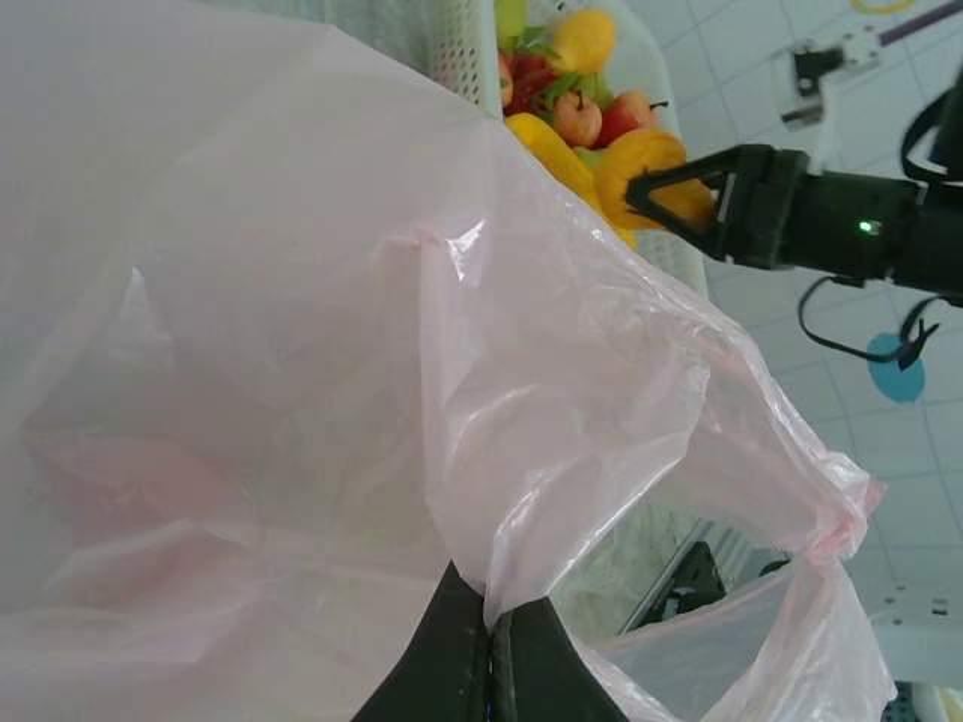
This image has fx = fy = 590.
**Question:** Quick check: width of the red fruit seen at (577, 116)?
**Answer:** 4.4 centimetres

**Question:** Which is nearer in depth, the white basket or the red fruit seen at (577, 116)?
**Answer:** the white basket

